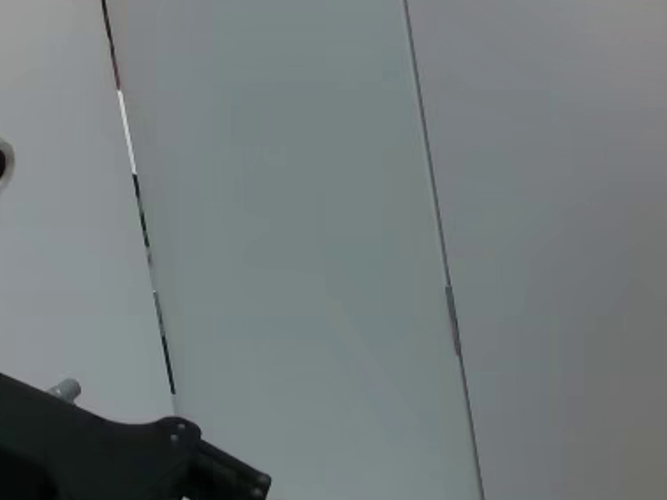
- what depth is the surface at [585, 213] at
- 611 mm.
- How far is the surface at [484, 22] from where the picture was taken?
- 646 mm.
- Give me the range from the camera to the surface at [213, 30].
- 871 mm.
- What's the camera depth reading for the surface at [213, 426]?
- 973 mm.
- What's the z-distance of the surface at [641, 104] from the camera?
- 571 mm.
